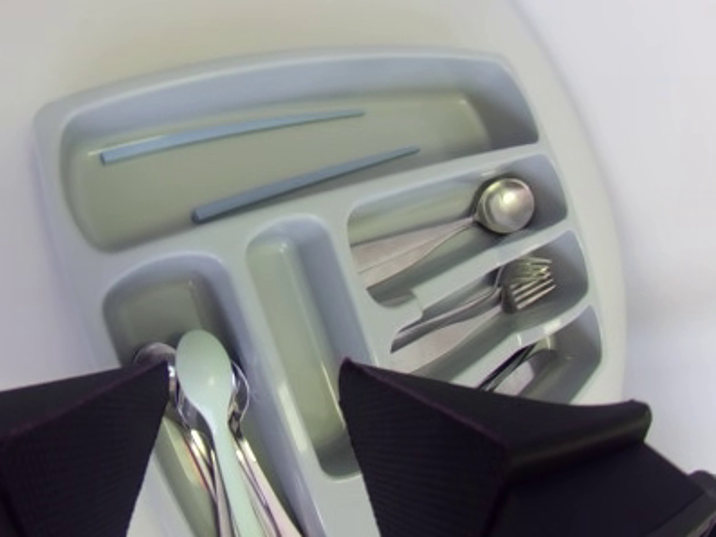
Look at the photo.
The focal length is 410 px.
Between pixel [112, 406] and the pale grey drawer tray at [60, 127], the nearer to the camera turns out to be pixel [112, 406].
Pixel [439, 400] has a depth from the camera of 0.072 metres.
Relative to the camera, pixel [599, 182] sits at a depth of 0.526 metres.
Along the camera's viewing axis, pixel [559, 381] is 0.311 metres out.
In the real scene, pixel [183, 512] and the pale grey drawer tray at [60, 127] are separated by 0.186 metres, point to point.
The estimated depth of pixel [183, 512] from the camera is 0.148 metres.
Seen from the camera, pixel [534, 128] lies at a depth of 0.311 metres.
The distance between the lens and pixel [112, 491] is 0.069 metres.
